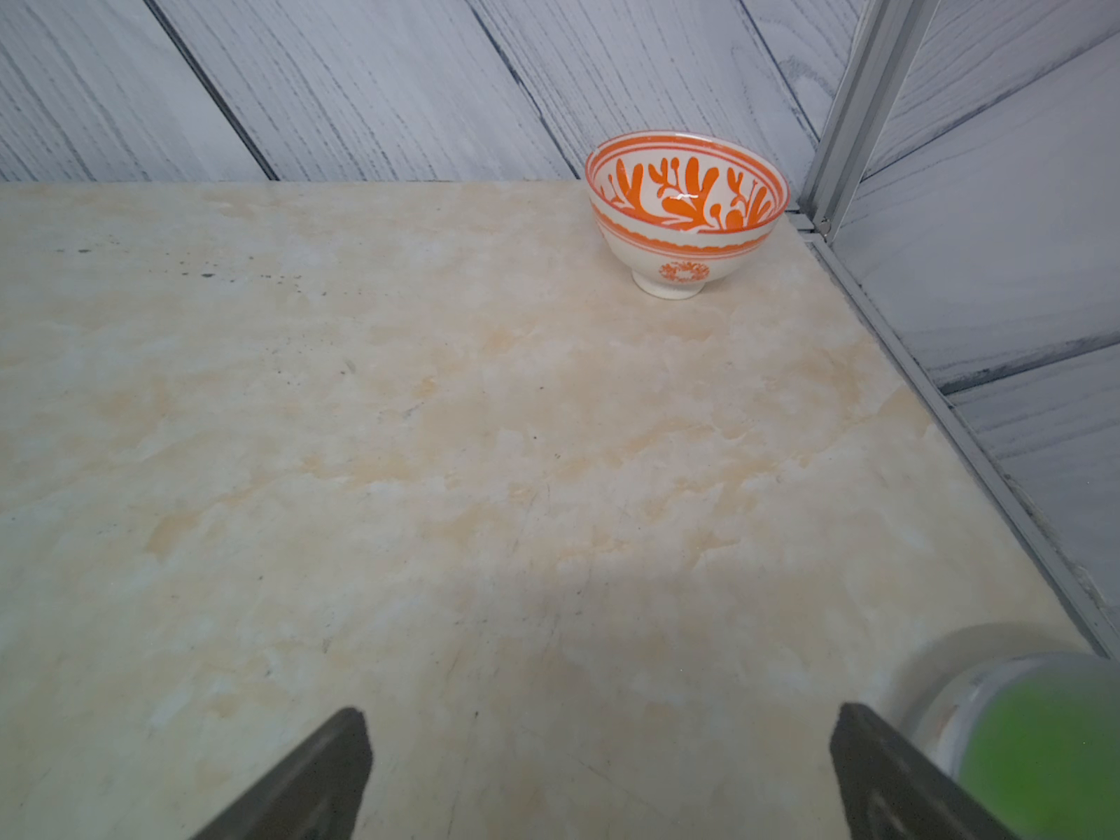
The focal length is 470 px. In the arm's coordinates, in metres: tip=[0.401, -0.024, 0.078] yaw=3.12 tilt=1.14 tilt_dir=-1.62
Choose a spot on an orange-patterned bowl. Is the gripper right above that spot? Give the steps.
Orange-patterned bowl: pixel (688, 196)
Where the gripper would land: (592, 759)
Offset right in the image ≈ 0.056 m
Offset up in the image ≈ 0.289 m
Image right, in the arm's axes = (cos(yaw), sin(yaw)) = (cos(3.12), sin(3.12)) = (-1.000, 0.022)
Image up, in the arm's axes = (-sin(yaw), cos(yaw)) = (-0.022, -1.000)
Move = offset right · image right + offset up · image up = 0.056 · (-1.000, 0.022) + 0.289 · (-0.022, -1.000) = (-0.062, -0.288) m
Goal = tip + move = (0.401, -0.024) + (-0.062, -0.288) = (0.339, -0.312) m
Length of the move = √((-0.062)² + (-0.288)²) = 0.295 m
Lined up (within 0.02 m)? 0.295 ≥ 0.02, so no
